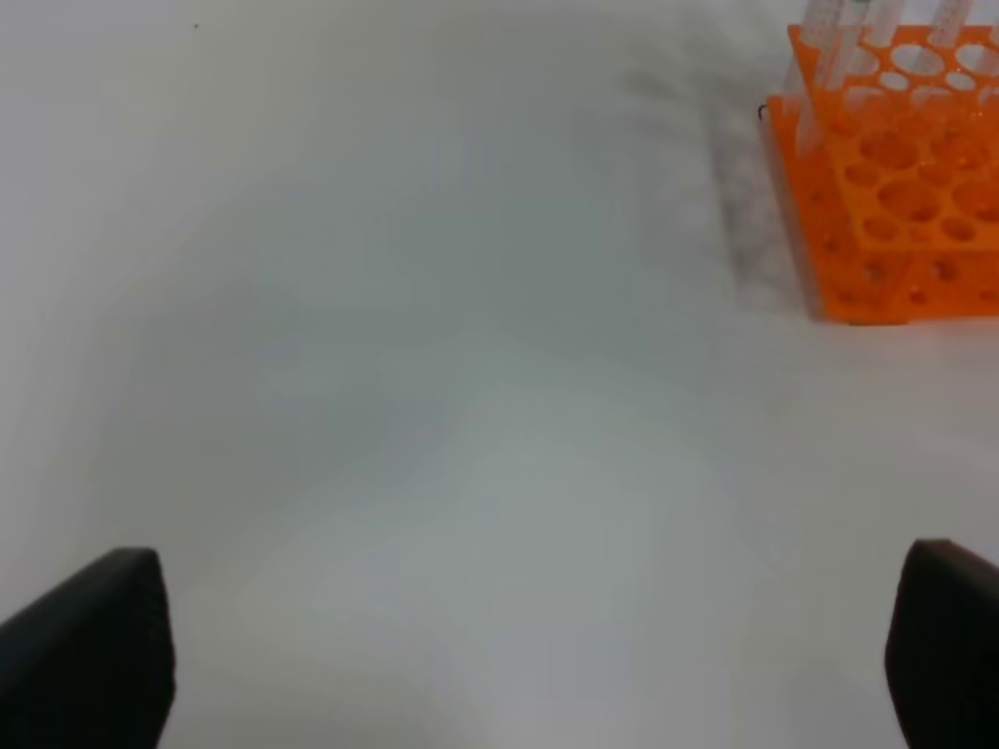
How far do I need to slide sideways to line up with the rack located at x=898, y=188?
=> 0.164 metres to the right, roughly.
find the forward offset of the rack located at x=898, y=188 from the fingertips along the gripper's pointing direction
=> I'd say 0.302 metres.
